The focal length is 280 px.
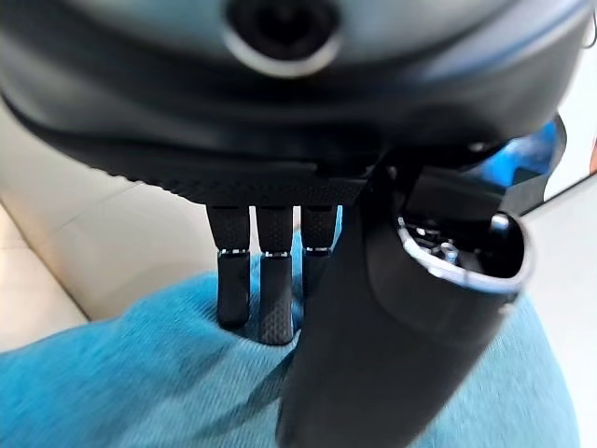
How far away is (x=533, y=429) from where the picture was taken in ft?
0.418

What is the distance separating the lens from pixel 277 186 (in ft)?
0.248

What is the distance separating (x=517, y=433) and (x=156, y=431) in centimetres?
14.9

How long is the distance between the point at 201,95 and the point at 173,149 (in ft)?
0.053

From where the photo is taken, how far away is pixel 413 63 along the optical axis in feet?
0.160

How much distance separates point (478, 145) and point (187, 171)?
0.219ft

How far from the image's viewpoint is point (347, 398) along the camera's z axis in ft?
0.245

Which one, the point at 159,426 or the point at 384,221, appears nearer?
the point at 384,221

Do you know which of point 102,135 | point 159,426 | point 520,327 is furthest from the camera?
point 520,327

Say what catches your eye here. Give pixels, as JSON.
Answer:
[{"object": "teal cloth", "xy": [140, 372]}]

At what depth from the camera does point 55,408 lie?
104mm

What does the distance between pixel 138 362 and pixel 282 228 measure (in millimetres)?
79

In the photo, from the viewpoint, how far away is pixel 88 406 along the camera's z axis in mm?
105

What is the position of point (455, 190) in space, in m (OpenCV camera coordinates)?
(0.032, -0.010, 0.062)

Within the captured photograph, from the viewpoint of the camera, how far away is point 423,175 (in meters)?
0.062

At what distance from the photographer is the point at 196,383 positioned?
4.23 inches

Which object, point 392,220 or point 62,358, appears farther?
point 62,358

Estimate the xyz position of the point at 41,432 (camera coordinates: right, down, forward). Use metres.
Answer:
(-0.094, 0.069, 0.095)
